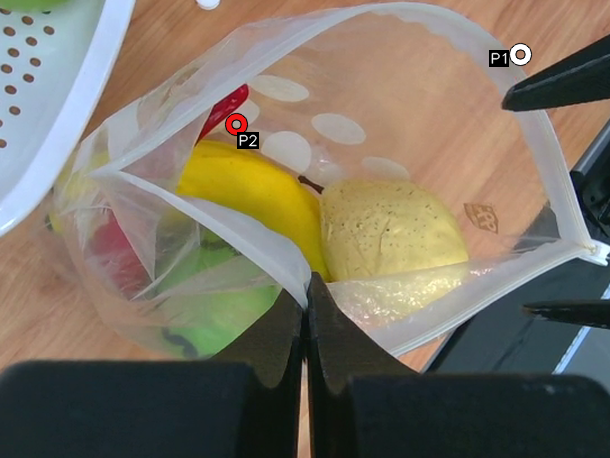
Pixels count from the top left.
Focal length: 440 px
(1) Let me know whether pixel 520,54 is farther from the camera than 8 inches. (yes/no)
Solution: Yes
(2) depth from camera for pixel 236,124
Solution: Maybe 10.8 inches.
